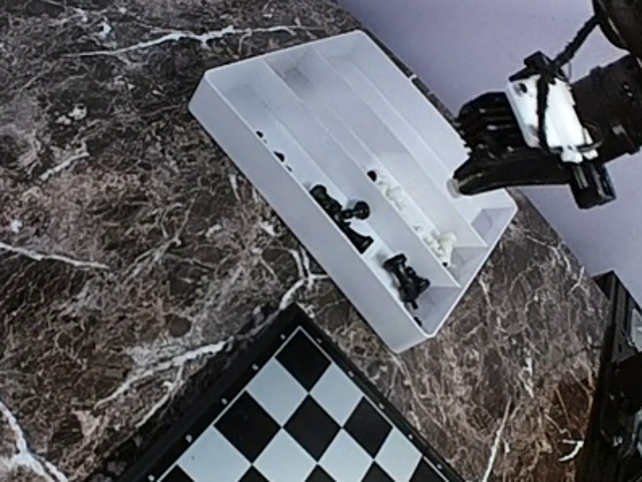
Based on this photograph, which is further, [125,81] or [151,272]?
[125,81]

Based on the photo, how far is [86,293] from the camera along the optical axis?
303 mm

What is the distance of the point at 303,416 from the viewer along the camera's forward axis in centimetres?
32.7

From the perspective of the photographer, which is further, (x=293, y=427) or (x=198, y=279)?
(x=198, y=279)

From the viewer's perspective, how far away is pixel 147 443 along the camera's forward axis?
0.280 m

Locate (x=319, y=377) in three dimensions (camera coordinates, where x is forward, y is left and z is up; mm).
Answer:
(350, 0, -87)

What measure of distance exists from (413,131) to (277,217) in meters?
0.249

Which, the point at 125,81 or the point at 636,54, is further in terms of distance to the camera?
the point at 125,81

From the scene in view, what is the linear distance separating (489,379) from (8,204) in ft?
1.341

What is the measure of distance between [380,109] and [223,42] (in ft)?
0.613

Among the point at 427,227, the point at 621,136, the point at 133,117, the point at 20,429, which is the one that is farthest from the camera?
the point at 427,227

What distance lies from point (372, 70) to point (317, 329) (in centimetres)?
35.0

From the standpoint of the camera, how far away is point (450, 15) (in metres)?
0.708

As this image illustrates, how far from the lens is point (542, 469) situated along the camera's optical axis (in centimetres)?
45.5

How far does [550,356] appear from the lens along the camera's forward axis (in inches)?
21.63

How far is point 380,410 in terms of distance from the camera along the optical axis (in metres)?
0.365

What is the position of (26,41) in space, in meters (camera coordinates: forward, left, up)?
(0.370, 0.225, 0.158)

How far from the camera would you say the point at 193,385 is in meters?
0.314

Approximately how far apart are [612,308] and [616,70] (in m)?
0.493

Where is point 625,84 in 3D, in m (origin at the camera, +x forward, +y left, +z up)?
(0.298, -0.189, 0.093)

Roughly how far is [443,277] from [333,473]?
20.3cm

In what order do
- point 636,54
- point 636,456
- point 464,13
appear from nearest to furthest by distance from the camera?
point 636,54, point 636,456, point 464,13

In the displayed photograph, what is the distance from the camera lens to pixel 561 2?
0.626 m
